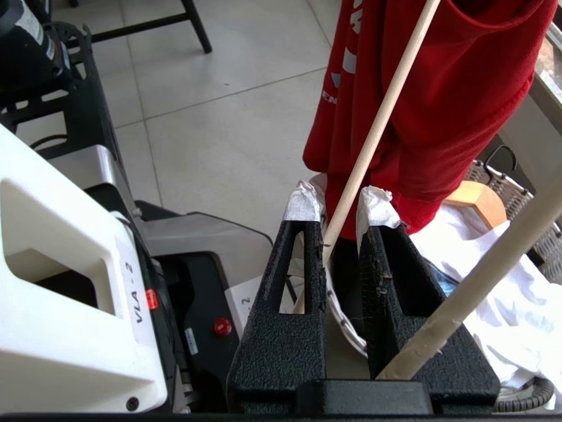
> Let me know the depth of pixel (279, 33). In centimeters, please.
Close to 126.7 cm.
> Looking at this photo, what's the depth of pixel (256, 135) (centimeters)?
About 108.7 cm from the camera.
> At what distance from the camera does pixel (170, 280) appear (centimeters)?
Close to 67.1 cm.
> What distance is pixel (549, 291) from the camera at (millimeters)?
Maybe 479 mm.
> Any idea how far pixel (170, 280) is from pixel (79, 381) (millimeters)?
My estimate is 419 mm.
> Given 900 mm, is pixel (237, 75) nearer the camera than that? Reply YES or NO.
NO.
